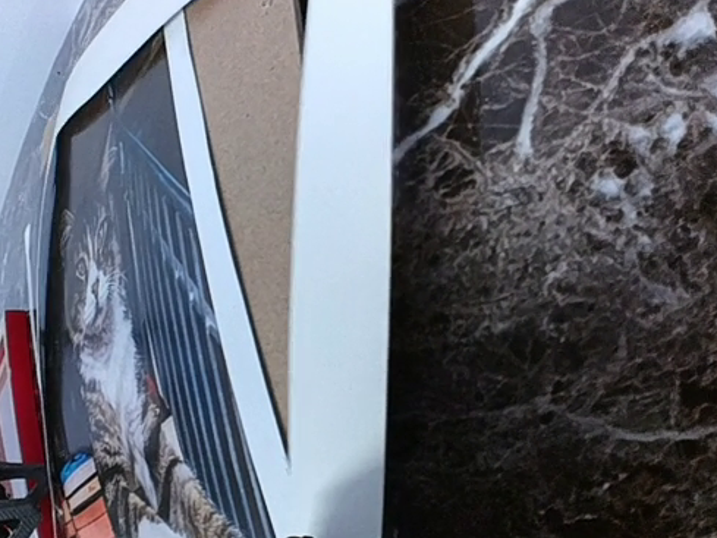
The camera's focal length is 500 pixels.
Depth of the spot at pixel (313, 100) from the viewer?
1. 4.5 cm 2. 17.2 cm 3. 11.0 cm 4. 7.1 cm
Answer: 3
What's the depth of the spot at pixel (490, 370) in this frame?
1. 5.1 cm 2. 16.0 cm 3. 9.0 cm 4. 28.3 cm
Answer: 3
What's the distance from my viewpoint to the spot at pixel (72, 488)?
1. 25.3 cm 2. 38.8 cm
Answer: 1
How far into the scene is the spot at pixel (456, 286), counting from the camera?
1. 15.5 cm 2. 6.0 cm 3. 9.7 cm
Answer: 3
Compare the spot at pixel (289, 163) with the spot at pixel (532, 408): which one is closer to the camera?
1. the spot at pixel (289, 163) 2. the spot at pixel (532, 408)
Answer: 2
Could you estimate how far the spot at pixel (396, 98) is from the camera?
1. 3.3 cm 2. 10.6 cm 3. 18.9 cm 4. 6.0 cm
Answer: 2
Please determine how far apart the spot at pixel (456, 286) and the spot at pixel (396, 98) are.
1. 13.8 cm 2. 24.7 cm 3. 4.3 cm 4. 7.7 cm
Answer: 3
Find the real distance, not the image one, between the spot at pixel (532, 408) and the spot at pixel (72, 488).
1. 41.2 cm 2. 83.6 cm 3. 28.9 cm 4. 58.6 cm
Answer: 3
